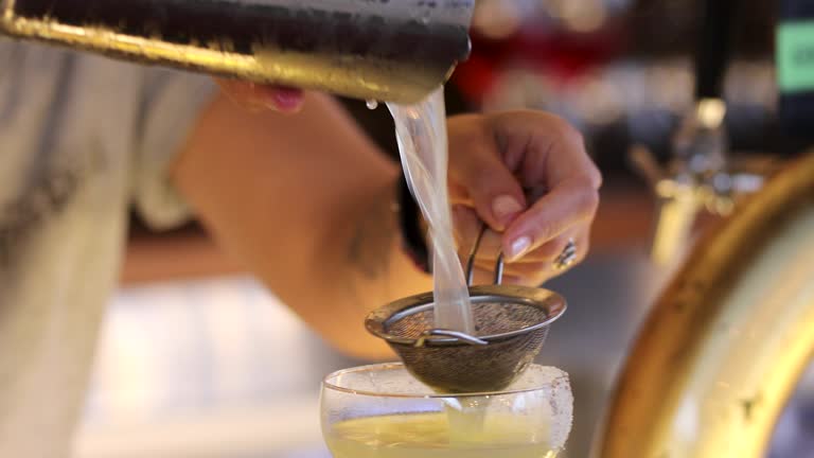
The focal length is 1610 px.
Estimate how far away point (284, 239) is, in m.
1.127
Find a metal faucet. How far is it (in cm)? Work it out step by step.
Position in the image: (692, 177)
Opposite edges: (662, 262), (720, 99)
Size in pixels = √((720 - 662)² + (262 - 99)²) = 173 px
Real size ≈ 9.7 cm
Distance = focal length · real size / size in pixels = 1610 · 9.7 / 173 = 90.3 cm
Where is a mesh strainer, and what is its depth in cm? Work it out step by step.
Position in the image: (477, 352)
Opposite edges: (390, 346), (564, 310)
Size in pixels = √((564 - 390)² + (346 - 310)²) = 178 px
Real size ≈ 7.7 cm
Distance = focal length · real size / size in pixels = 1610 · 7.7 / 178 = 69.6 cm
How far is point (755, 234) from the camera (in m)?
0.689
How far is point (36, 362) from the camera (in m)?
1.087
